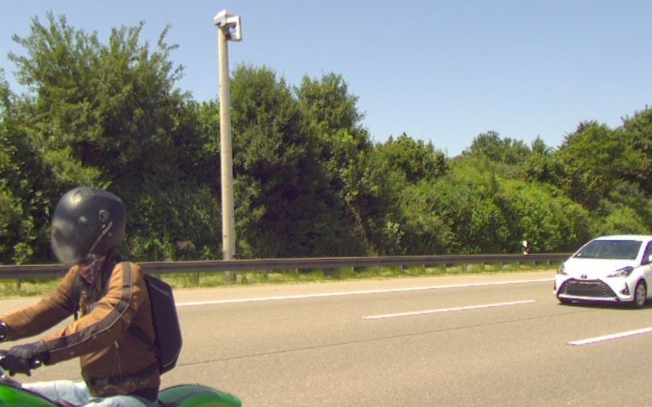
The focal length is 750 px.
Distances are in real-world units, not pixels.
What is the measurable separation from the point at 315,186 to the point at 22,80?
12355 mm

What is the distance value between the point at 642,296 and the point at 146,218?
16.7 m

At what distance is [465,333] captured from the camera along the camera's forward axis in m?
11.4

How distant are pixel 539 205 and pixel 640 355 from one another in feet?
119

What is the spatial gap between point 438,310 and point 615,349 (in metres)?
4.95

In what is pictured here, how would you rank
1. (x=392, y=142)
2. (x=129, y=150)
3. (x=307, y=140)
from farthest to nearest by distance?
1. (x=392, y=142)
2. (x=307, y=140)
3. (x=129, y=150)

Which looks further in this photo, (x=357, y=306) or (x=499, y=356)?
(x=357, y=306)

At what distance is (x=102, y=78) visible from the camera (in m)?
26.6

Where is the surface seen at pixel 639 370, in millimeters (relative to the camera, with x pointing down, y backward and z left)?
(1789, -8752, -3425)

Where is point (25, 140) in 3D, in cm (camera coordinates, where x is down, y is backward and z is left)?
(-201, -2355, 984)

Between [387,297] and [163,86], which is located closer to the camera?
[387,297]

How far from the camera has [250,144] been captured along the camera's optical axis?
100.0 feet

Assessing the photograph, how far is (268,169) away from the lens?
30.0 metres

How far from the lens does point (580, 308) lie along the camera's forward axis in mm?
15669

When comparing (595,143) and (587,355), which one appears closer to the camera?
(587,355)

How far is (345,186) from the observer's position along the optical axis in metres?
35.1

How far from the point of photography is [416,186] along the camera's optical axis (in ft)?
133

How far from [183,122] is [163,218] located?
17.4 feet

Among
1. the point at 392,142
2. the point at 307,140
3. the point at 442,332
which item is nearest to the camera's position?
the point at 442,332

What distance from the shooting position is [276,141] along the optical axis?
99.5ft

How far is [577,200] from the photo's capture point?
164 feet

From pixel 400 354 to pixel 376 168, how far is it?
26076 millimetres

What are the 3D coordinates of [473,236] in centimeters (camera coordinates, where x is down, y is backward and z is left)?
(174, -4094, -765)
